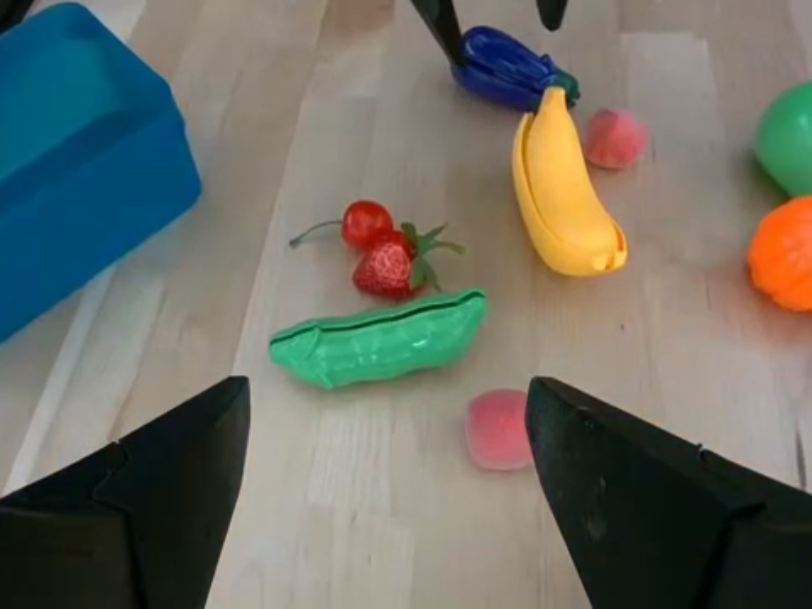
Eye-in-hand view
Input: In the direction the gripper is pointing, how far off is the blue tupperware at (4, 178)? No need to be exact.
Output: About 25 cm
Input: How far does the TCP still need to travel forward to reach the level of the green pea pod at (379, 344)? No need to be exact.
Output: About 11 cm
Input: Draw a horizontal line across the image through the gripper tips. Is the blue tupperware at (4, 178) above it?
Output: Yes
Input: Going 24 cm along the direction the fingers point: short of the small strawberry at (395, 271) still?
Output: No
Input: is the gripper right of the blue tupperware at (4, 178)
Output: Yes
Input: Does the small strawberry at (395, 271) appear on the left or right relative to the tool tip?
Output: Right
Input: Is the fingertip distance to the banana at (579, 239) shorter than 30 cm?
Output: Yes
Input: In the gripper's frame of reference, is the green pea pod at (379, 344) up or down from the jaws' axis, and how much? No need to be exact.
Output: Down 3 cm
